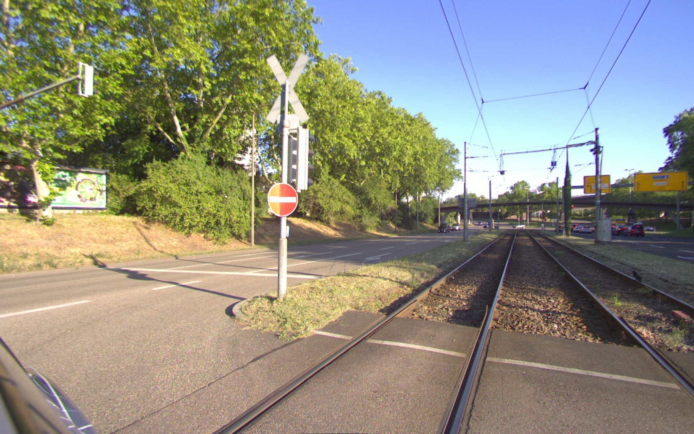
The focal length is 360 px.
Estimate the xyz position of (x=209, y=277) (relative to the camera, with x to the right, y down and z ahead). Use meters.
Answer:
(-4.02, 1.83, 10.97)

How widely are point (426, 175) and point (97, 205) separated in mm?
50759

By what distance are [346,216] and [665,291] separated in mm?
34460

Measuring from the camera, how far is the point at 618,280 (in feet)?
35.2

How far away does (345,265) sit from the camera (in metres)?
14.2

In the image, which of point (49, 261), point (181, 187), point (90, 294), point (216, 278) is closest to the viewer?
point (90, 294)

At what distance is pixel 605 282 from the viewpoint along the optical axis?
10.5 meters

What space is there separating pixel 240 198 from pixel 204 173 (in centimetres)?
342

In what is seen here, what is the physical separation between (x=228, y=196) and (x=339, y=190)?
60.7ft

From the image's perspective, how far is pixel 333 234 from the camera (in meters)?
40.9

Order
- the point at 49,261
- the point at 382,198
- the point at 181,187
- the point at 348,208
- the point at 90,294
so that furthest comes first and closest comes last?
the point at 382,198, the point at 348,208, the point at 181,187, the point at 49,261, the point at 90,294

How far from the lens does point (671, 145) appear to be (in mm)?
64396

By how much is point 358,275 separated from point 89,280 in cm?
836

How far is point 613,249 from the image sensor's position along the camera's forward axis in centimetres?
2012

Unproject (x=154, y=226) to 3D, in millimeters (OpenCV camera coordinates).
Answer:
(-12360, 674, 23820)

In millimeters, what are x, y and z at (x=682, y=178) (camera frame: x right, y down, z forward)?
(35182, -3720, 37202)

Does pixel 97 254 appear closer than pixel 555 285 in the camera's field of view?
No

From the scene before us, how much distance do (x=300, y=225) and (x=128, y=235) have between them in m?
19.6

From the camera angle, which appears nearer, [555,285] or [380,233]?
[555,285]

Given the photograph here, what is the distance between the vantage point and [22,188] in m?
22.2

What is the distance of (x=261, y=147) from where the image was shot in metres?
39.2

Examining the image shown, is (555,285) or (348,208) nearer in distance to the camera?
(555,285)

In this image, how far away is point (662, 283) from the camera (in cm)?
984
